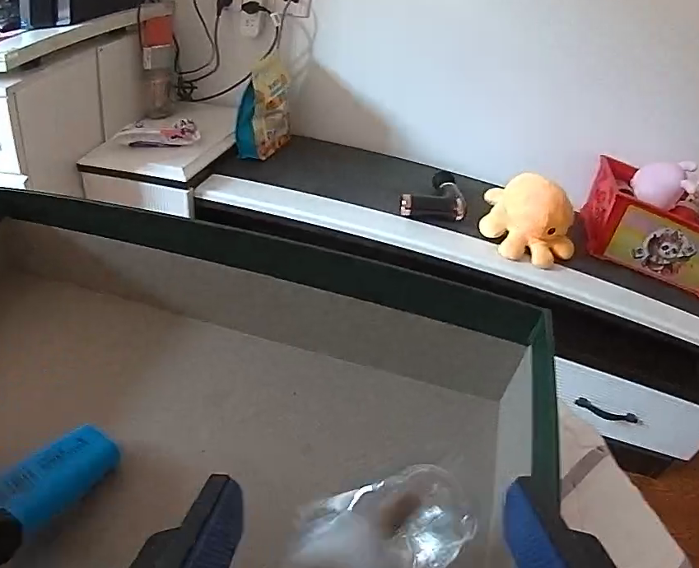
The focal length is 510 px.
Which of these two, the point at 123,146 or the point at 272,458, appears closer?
the point at 272,458

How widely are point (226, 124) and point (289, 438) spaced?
1.058 m

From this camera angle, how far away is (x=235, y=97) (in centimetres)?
120.7

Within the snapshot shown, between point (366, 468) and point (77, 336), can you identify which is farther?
point (77, 336)

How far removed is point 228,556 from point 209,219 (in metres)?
0.964

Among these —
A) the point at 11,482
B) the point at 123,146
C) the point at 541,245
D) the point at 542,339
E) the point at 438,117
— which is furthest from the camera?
the point at 438,117

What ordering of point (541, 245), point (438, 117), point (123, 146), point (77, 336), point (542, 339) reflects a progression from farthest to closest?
1. point (438, 117)
2. point (123, 146)
3. point (541, 245)
4. point (77, 336)
5. point (542, 339)

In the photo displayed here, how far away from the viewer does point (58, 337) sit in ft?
0.712

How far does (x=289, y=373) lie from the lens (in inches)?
8.64

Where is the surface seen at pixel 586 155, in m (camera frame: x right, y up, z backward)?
(0.548, 0.319, -1.078)

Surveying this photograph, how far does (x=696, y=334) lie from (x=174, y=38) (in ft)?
4.536

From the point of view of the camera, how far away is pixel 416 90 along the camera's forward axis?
1117mm

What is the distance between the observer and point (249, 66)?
3.797 ft

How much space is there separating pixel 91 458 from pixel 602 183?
1137 millimetres

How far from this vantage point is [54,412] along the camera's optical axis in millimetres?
185

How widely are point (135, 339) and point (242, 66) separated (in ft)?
3.643

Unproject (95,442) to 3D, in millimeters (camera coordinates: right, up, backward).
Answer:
(-95, -55, -165)

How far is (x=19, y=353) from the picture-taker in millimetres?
206

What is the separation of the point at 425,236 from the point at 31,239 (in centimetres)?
76.3

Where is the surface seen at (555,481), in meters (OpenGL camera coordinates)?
(0.059, -0.055, -0.128)

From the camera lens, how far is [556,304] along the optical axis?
0.947 metres

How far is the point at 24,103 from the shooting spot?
0.788 meters
